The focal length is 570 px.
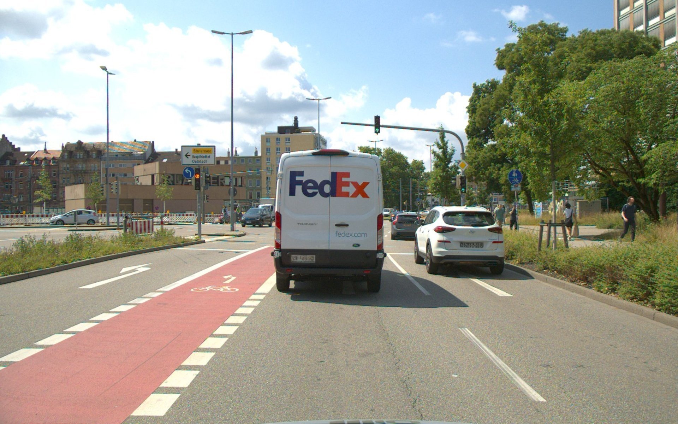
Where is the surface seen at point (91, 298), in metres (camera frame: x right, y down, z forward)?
(-4.26, 1.44, 9.61)

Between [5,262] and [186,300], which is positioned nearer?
[186,300]

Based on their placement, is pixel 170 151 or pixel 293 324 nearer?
pixel 293 324

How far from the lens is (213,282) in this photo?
1187 centimetres

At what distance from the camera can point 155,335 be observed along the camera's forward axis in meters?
6.90

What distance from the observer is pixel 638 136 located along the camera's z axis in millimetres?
31412

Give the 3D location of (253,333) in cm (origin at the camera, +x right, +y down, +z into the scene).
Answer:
(-117, 151, 728)

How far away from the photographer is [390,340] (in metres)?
6.78

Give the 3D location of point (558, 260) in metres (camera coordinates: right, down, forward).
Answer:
(4.96, 1.14, 13.22)

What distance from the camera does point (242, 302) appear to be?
9422 mm

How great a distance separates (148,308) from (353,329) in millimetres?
3312

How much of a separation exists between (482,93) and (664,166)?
1587 inches

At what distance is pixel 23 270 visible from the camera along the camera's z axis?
1207 centimetres

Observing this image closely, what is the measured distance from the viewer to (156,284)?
1157cm

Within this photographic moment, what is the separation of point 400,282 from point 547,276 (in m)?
3.42

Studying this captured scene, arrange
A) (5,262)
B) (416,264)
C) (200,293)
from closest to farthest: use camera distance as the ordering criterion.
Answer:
(200,293) → (5,262) → (416,264)

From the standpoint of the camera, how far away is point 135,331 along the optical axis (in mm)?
7108

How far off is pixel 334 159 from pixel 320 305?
94.8 inches

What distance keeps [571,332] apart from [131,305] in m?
6.44

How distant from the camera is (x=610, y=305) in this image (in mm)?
9613

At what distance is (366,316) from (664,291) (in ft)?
14.8

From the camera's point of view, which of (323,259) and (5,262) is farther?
(5,262)

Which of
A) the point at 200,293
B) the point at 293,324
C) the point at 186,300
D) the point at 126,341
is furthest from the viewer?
the point at 200,293
